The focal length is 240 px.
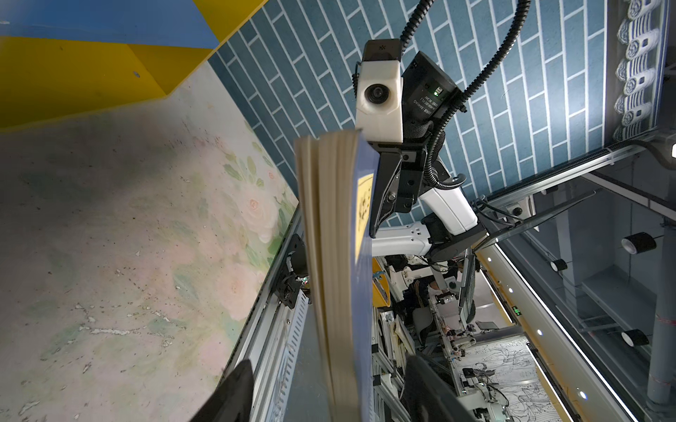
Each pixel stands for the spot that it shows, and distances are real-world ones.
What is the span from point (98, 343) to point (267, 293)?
26.2 centimetres

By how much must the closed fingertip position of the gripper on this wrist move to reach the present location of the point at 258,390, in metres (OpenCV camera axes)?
(-0.109, 0.183, 0.279)

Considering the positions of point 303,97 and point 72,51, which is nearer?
point 72,51

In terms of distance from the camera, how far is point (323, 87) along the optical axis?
652mm

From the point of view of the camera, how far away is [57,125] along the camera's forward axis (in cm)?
27.2

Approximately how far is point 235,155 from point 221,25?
9.39 inches

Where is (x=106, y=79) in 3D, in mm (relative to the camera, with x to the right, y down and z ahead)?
(-310, -199, 331)

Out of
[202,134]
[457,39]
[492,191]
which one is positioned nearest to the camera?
[202,134]

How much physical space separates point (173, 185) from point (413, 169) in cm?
36.0

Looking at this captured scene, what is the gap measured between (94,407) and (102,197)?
208mm

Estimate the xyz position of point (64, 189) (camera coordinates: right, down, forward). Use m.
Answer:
(-0.285, -0.044, 0.256)

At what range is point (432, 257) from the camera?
51.7cm

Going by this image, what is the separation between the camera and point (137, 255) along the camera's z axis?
294 millimetres

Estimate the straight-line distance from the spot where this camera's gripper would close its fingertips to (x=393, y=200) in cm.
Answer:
17.5

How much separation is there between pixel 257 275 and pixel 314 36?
56.4 centimetres

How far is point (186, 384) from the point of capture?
0.29m

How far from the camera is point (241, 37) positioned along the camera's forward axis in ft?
2.02

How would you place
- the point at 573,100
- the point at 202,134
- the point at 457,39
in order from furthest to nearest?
the point at 573,100 → the point at 457,39 → the point at 202,134

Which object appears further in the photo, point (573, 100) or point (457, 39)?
point (573, 100)

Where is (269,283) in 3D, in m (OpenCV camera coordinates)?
(-0.122, 0.102, 0.488)

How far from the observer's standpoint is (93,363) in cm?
22.6

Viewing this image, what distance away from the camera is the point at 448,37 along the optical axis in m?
0.56

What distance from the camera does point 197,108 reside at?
19.43 inches

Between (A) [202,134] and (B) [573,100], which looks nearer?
(A) [202,134]

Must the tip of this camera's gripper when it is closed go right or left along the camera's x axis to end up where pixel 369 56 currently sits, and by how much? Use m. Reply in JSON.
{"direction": "right", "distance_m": 0.030}

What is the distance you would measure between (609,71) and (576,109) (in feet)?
0.27

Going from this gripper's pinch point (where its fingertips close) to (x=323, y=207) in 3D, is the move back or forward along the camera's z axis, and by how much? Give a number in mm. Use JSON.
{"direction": "back", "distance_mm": 32}
